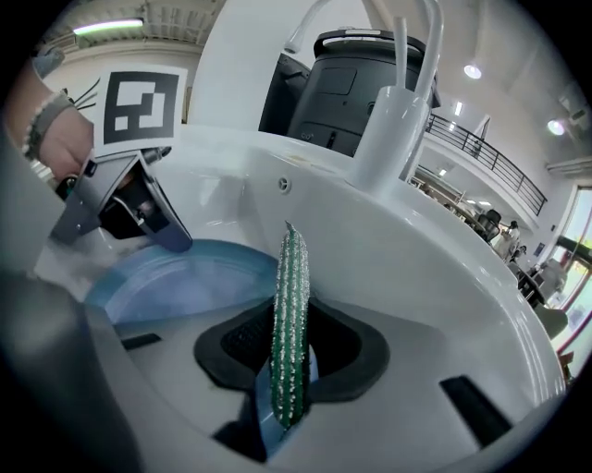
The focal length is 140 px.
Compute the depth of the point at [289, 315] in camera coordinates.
The camera is 3.1 in from the point at [289, 315].
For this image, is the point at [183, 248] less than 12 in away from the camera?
yes
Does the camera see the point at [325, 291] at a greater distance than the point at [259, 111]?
no
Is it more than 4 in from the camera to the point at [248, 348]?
no
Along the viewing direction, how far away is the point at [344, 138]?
Depth: 17.2 in.
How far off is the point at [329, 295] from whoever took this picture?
5.9 in from the camera.
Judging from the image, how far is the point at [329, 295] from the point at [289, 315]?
Best guess: 3.4 in.
